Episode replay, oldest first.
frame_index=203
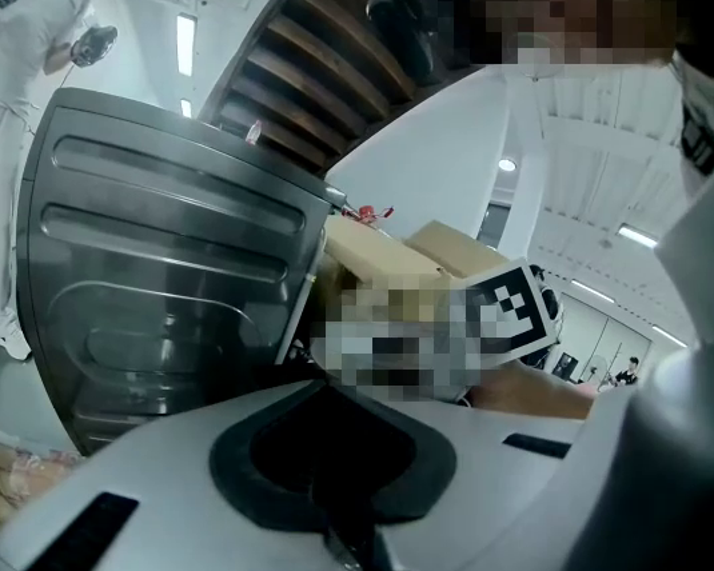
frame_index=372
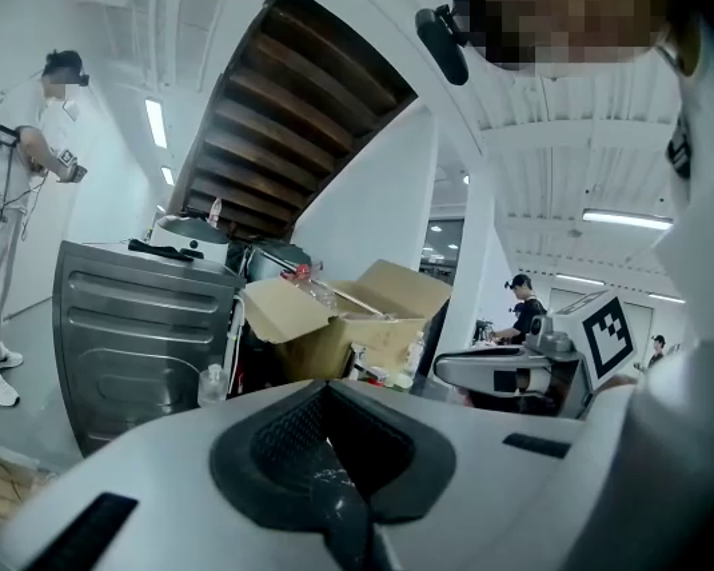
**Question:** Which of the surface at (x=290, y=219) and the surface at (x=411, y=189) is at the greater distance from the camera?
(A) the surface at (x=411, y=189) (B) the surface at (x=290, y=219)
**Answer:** B

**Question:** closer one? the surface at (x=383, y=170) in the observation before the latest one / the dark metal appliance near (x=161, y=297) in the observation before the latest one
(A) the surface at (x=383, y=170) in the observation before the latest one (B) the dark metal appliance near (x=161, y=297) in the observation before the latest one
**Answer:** B

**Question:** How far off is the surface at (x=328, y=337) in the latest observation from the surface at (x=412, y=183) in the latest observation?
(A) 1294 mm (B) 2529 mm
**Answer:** A

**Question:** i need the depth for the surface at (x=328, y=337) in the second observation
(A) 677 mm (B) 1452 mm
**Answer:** A

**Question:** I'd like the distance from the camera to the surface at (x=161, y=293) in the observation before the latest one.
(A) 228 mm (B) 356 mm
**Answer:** A

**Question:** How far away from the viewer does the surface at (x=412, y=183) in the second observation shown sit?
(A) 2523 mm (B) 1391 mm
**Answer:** B

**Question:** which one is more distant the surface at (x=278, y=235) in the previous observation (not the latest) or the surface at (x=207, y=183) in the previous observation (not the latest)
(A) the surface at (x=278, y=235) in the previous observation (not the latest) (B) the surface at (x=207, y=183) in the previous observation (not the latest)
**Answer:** A

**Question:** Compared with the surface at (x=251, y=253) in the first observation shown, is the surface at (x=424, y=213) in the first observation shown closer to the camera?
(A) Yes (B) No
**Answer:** B

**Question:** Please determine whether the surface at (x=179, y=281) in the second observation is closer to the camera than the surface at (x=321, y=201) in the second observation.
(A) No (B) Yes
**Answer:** B

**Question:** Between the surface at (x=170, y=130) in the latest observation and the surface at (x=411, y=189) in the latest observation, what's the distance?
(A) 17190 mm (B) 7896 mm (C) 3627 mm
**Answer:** C

